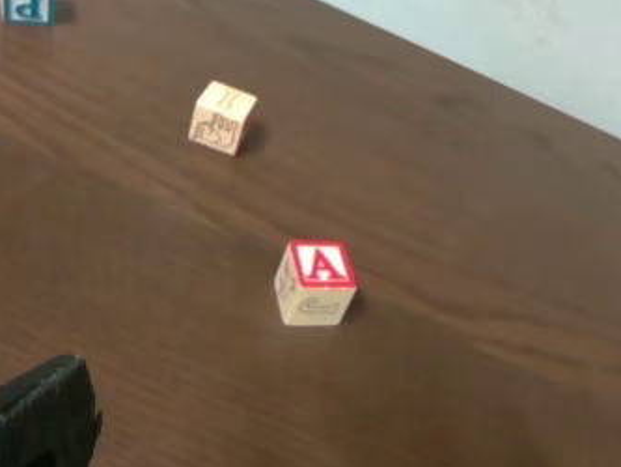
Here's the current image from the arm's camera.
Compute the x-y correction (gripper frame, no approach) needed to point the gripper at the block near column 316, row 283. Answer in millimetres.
left: 30 millimetres / down: 90 millimetres

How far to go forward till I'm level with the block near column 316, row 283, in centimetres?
16.6 centimetres

